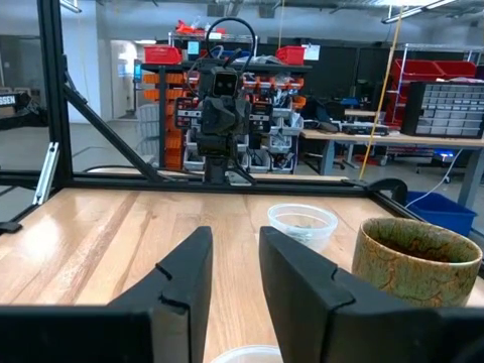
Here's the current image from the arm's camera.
Tell me whether the jaws would still fall short of the brown-green mug once pushed 2.3 in along their axis. Write 1 for yes and 0 for no.
1
Looking at the gripper, is the brown-green mug off to its left or its right?
Easy: right.
Measure how far the brown-green mug sits above or below the gripper's centerline in the wrist view. No need to be exact.
Approximately 4 in down.
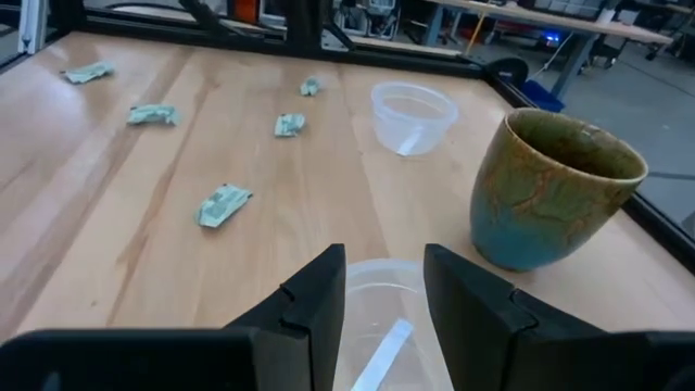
Tell me whether the jaws would still fall short of the pale green packet at (230, 197) once pushed 4 in along their axis. Write 1 for yes and 0 for no.
1
Looking at the gripper, is the pale green packet at (230, 197) off to its left or its right?
Easy: left.
